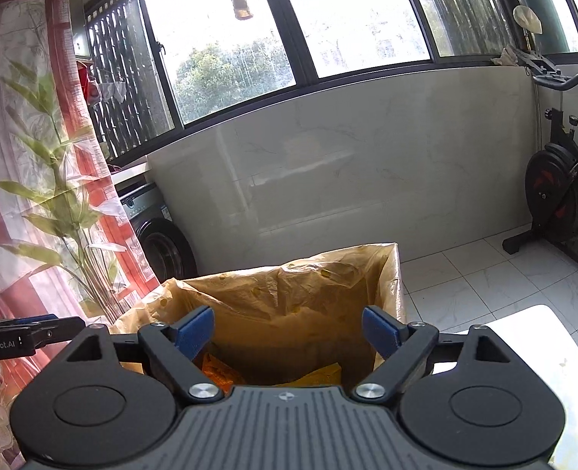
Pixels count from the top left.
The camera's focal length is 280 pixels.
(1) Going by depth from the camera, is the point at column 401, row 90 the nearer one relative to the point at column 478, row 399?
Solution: No
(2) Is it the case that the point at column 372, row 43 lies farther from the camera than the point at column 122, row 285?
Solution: Yes
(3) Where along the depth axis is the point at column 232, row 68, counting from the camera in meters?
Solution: 1.31 metres or so.
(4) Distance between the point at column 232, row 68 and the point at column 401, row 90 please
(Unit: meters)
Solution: They're about 0.88 metres apart.
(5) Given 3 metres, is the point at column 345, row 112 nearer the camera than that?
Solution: Yes
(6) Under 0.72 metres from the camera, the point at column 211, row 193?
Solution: No
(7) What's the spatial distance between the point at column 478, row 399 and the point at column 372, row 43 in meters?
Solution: Roughly 1.63 metres.
